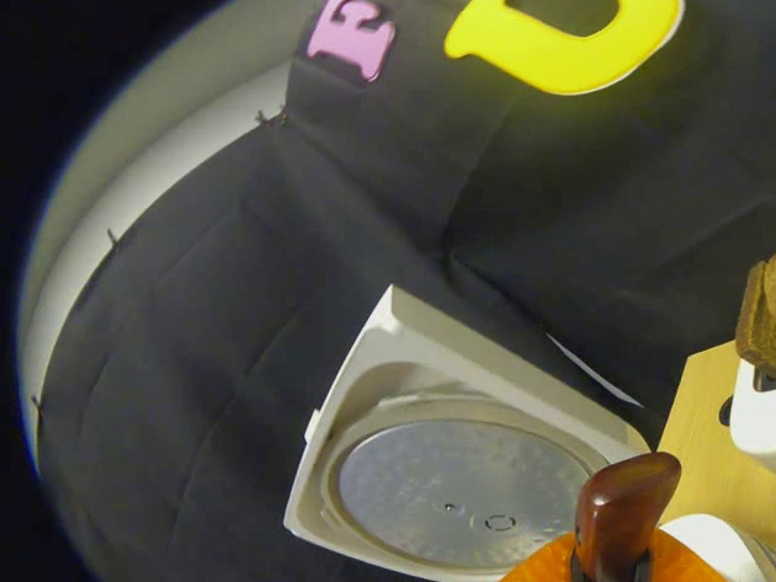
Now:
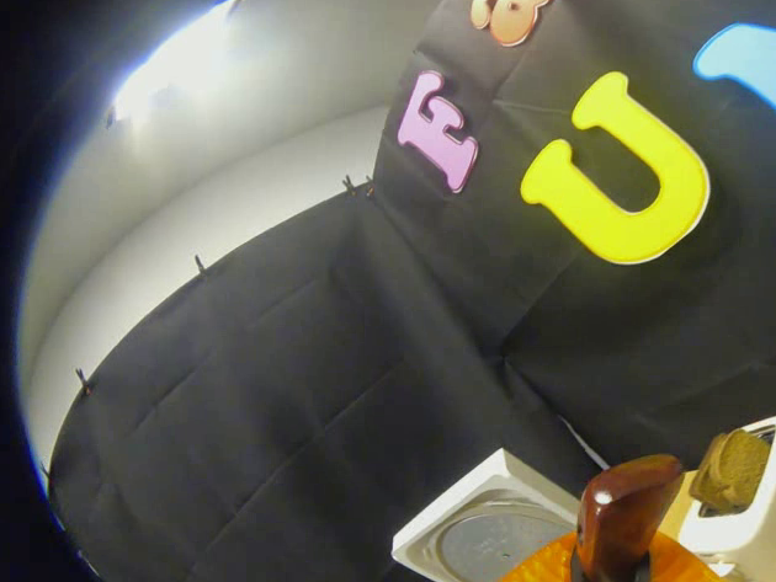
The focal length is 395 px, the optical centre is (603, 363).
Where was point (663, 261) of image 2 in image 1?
[631, 85]
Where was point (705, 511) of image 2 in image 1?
[762, 381]
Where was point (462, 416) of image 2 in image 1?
hidden
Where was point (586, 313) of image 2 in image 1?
[539, 168]
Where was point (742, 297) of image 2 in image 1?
[744, 112]
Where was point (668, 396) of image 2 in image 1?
[661, 262]
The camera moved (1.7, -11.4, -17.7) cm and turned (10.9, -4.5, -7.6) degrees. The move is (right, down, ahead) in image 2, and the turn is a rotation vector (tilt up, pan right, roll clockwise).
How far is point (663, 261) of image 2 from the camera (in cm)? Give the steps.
Same point in image 1: (631, 85)
Lens distortion: too large to triangulate
Depth by eye ≈ 58.5 cm
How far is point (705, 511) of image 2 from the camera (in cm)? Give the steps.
Same point in image 1: (762, 381)
Lens distortion: too large to triangulate
Depth by eye ≈ 44.5 cm
